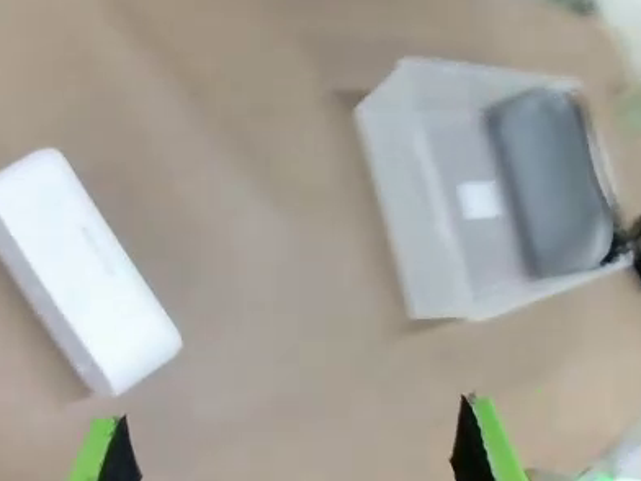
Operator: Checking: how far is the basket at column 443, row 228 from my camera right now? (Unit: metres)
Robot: Approx. 0.438 m
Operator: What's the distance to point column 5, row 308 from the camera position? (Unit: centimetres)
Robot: Approx. 32.1 cm
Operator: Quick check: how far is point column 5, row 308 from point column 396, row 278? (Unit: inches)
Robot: Approx. 12.0 in
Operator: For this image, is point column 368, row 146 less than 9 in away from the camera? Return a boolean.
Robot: False
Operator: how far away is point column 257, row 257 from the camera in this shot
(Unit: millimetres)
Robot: Approx. 425 mm
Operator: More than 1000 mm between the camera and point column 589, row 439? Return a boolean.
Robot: False
